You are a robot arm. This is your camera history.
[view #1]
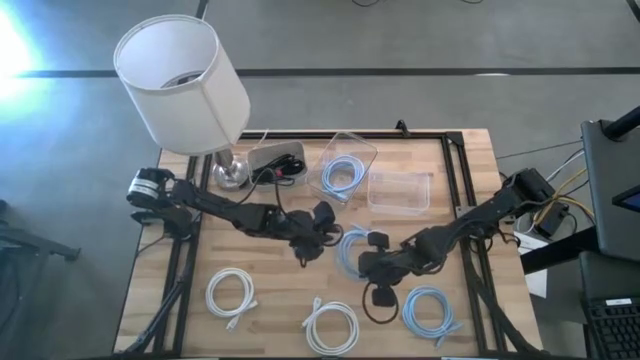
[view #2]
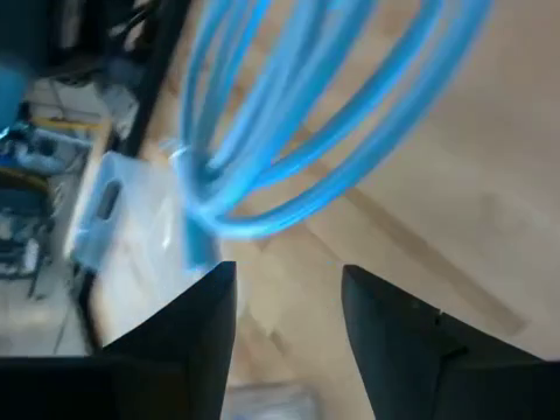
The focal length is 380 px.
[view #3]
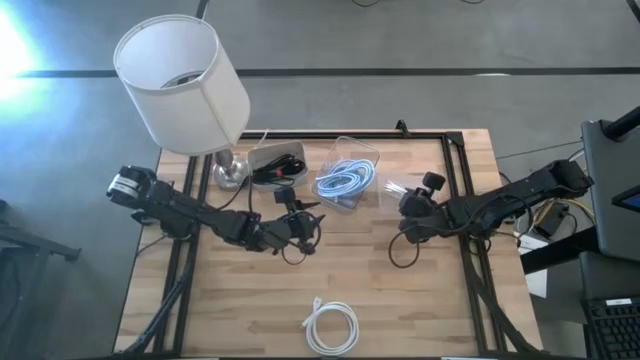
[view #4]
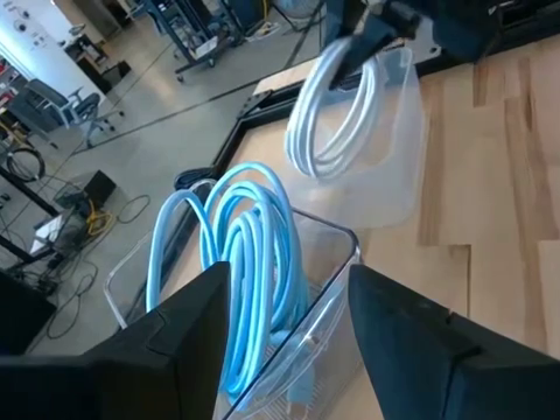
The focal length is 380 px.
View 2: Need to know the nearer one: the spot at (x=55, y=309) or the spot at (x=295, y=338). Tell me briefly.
Going with the spot at (x=295, y=338).
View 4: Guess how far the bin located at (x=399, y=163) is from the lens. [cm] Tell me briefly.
Approximately 42.2 cm.
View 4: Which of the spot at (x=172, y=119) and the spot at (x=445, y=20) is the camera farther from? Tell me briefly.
The spot at (x=172, y=119) is deeper.
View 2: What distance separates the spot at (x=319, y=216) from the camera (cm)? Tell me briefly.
Close to 26.4 cm.
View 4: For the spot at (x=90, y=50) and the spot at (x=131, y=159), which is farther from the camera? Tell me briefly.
The spot at (x=90, y=50) is more distant.
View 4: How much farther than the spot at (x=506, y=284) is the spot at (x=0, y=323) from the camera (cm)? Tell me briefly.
Around 185.5 cm deeper.
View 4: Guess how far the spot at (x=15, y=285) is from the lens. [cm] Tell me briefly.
Somewhere near 222.5 cm.
